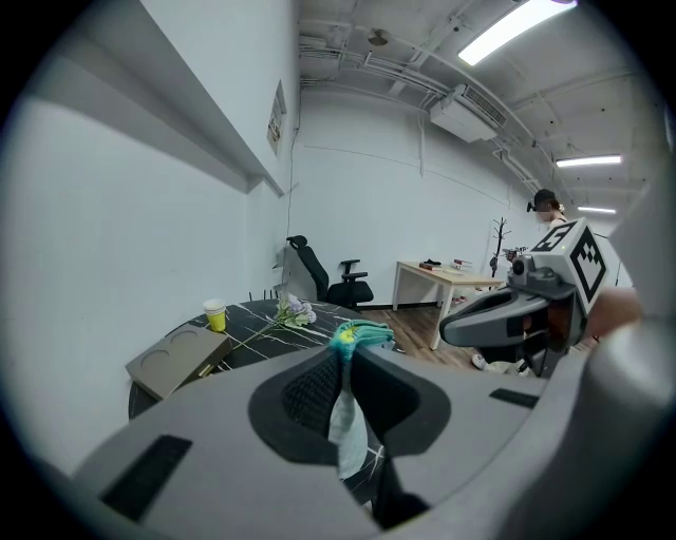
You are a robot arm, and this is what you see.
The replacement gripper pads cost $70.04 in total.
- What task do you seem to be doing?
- Handling a teal, cloth-like item
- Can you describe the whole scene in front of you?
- A gripper holds a teal and pale cloth-like item over a round black table with white veining, where a yellow and white cup, a flower and a grey-brown holder with round recesses also sit. Behind it are a black office chair, a light wooden desk and a coat stand in a white-walled room with bright ceiling lights. On the right there is a second gripper with black and white markers, and a person wearing a dark cap stands in the background.
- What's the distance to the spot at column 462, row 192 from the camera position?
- 209 centimetres
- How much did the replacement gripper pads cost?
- $70.04
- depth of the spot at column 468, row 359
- 125 centimetres
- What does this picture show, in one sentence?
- A fisheye view of a gripper pinching a teal, cloth-like item above a dark round table in a white-walled office, with another gripper to the right.
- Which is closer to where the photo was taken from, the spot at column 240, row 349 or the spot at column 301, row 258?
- the spot at column 240, row 349
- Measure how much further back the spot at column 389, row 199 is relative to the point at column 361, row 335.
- 182 centimetres
